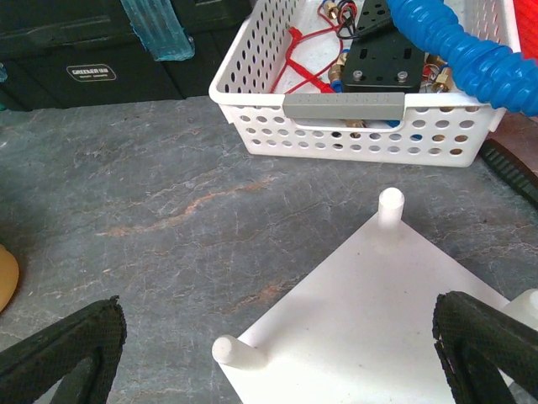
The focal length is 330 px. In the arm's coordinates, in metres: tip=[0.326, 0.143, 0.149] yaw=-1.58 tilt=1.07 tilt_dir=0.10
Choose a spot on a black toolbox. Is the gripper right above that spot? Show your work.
Black toolbox: at (71, 55)
Spot straight below the gripper: (314, 367)
Gap right in the picture ~ -0.228 m
Gap up in the picture ~ 0.295 m
Picture right, in the arm's axes = (cos(yaw), sin(yaw)) = (cos(-1.58), sin(-1.58)) = (-0.009, -1.000)
Picture up, in the arm's axes = (-sin(yaw), cos(yaw)) = (1.000, -0.009)
Move = gap right * picture right + gap up * picture up = -0.228 * (-0.009, -1.000) + 0.295 * (1.000, -0.009) = (0.297, 0.225) m
New position = tip + move = (0.326, 0.143) + (0.297, 0.225) = (0.623, 0.368) m
Length of the move = sqrt(0.297**2 + 0.225**2) = 0.373 m
Lined up (within 0.02 m)? 0.373 >= 0.02, so no
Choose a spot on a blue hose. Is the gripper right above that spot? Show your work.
Blue hose: at (496, 75)
Spot straight below the gripper: (314, 367)
Gap right in the picture ~ 0.112 m
Gap up in the picture ~ 0.120 m
Picture right, in the arm's axes = (cos(yaw), sin(yaw)) = (cos(-1.58), sin(-1.58)) = (-0.009, -1.000)
Picture up, in the arm's axes = (-sin(yaw), cos(yaw)) = (1.000, -0.009)
Move = gap right * picture right + gap up * picture up = 0.112 * (-0.009, -1.000) + 0.120 * (1.000, -0.009) = (0.119, -0.113) m
New position = tip + move = (0.326, 0.143) + (0.119, -0.113) = (0.445, 0.030) m
Length of the move = sqrt(0.119**2 + (-0.113)**2) = 0.164 m
Lined up (within 0.02 m)? 0.164 >= 0.02, so no
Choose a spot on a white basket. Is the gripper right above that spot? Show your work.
White basket: at (443, 128)
Spot straight below the gripper: (314, 367)
Gap right in the picture ~ 0.104 m
Gap up in the picture ~ 0.139 m
Picture right, in the arm's axes = (cos(yaw), sin(yaw)) = (cos(-1.58), sin(-1.58)) = (-0.009, -1.000)
Picture up, in the arm's axes = (-sin(yaw), cos(yaw)) = (1.000, -0.009)
Move = gap right * picture right + gap up * picture up = 0.104 * (-0.009, -1.000) + 0.139 * (1.000, -0.009) = (0.138, -0.105) m
New position = tip + move = (0.326, 0.143) + (0.138, -0.105) = (0.464, 0.038) m
Length of the move = sqrt(0.138**2 + (-0.105)**2) = 0.173 m
Lined up (within 0.02 m)? 0.173 >= 0.02, so no
